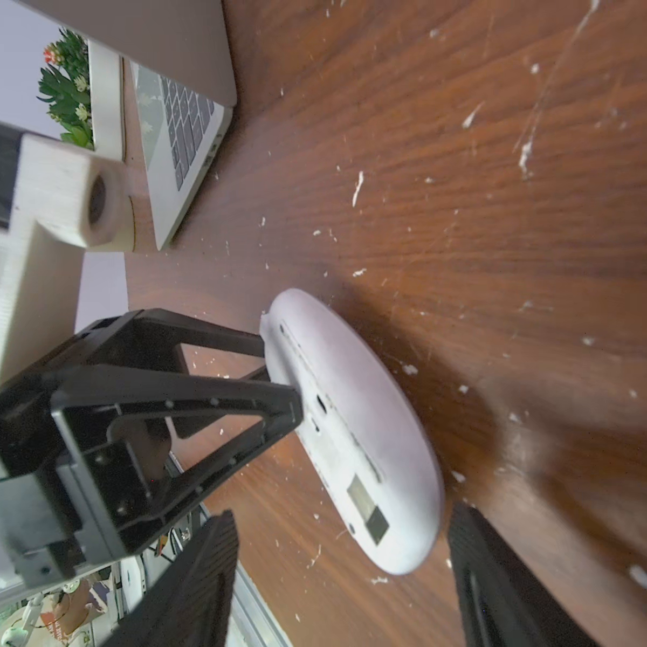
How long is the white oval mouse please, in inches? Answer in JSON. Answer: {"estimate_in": 4.1}
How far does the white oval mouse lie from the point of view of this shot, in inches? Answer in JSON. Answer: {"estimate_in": 4.6}
